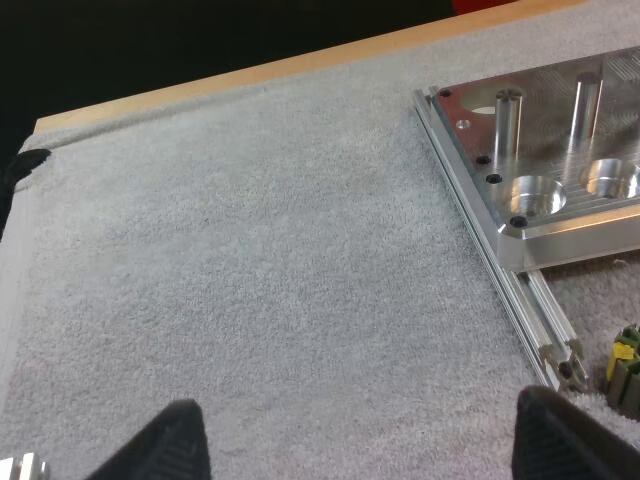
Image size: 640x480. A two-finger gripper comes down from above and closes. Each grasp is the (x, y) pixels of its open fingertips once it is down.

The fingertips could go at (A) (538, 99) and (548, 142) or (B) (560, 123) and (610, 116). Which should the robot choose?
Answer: B

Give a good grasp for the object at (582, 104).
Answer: [[556, 122], [609, 111]]

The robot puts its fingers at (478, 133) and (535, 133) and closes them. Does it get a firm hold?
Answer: Yes

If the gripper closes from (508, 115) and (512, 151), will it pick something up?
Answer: Yes

